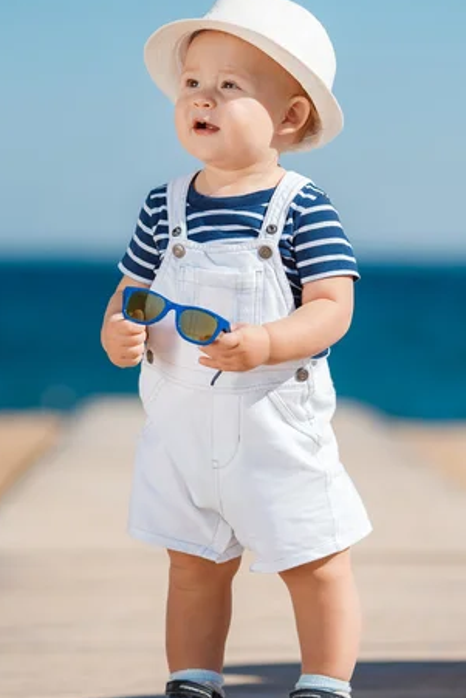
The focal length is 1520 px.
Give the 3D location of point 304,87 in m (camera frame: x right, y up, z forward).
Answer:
(0.14, 0.50, 2.92)

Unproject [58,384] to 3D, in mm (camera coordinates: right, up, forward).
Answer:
(-4433, -902, 38516)

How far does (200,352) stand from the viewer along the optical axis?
2895mm

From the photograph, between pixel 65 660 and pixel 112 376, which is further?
pixel 112 376

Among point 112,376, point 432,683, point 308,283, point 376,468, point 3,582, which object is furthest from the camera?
point 112,376

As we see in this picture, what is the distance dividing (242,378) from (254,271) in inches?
8.0

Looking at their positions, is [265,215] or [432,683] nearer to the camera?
[265,215]

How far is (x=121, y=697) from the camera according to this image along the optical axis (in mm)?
3632

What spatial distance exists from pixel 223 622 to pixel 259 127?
1002 millimetres

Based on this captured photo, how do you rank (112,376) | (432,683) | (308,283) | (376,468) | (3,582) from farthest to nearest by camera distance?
(112,376), (376,468), (3,582), (432,683), (308,283)

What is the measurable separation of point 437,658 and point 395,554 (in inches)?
61.0

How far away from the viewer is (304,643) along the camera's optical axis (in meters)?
3.01

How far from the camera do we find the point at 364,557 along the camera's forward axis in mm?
5513

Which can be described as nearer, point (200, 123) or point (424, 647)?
point (200, 123)

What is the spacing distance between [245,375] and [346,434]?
6.98 metres

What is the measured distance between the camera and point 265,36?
283 centimetres

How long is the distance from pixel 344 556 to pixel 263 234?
0.66m

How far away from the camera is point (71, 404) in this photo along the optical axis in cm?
3307

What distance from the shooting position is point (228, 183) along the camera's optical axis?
296 centimetres

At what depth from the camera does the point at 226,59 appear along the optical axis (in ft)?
9.50

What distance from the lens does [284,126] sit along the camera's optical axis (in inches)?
118

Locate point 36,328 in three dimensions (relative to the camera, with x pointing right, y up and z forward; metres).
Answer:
(-7.25, 0.74, 56.08)

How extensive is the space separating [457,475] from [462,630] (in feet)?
20.9
